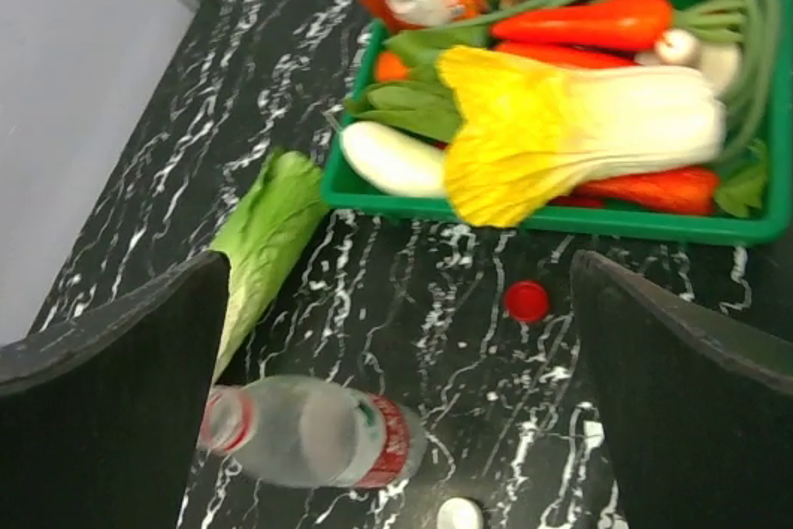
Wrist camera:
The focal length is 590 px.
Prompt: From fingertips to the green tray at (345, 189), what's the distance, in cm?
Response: Approximately 40.8 cm.

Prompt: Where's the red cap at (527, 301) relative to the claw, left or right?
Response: Right.

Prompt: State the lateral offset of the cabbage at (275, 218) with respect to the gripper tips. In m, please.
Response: Left: 0.122 m.

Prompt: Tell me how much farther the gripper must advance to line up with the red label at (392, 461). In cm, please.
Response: Approximately 3.7 cm.

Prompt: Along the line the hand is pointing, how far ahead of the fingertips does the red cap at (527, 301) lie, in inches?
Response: Approximately 6.2 in.

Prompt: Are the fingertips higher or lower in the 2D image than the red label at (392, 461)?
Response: Higher.

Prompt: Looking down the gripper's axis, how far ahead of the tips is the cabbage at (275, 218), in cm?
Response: Approximately 25.4 cm.

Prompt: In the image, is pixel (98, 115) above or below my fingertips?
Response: Above.

